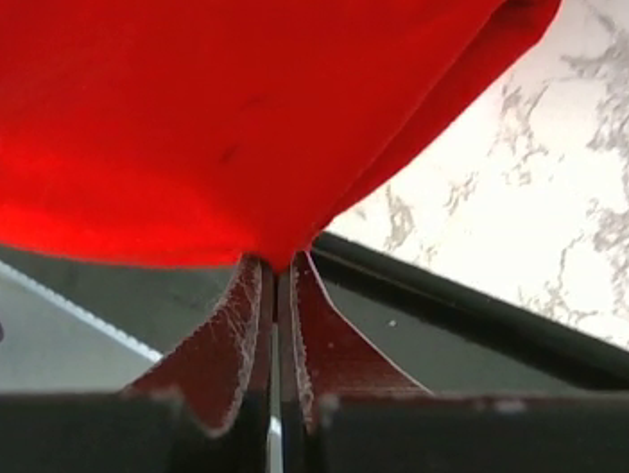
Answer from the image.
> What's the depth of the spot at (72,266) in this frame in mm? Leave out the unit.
504
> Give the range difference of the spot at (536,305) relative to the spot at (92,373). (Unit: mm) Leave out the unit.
-241
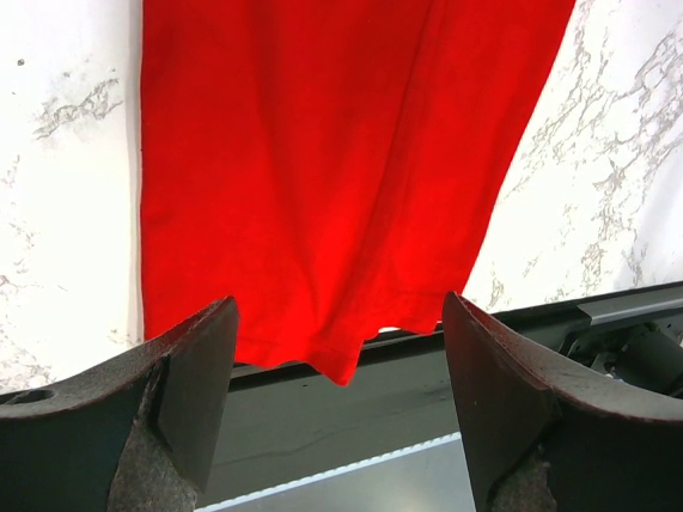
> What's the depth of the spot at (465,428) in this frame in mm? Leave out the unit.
125
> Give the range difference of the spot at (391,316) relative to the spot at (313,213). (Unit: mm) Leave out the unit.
72
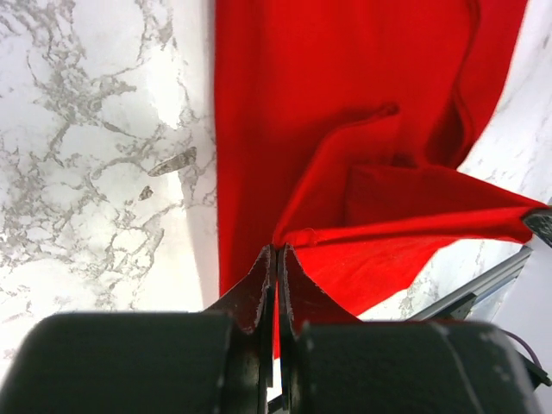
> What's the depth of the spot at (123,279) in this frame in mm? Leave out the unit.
189
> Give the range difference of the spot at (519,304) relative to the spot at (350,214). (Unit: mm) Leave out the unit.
513
